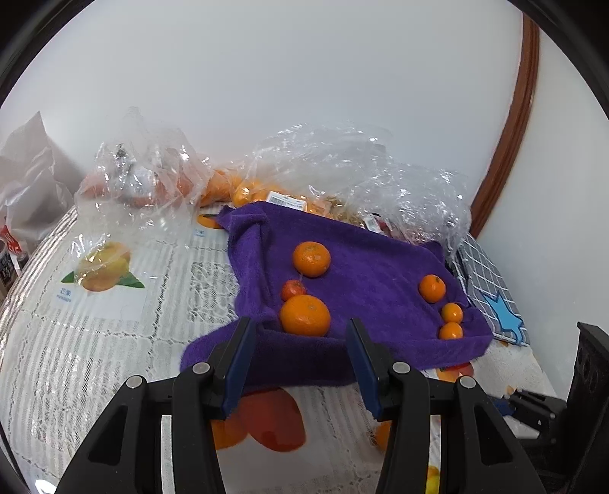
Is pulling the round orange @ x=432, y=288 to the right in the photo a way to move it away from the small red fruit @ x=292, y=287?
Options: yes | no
yes

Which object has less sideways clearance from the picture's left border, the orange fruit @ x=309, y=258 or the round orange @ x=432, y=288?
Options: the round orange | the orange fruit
the orange fruit

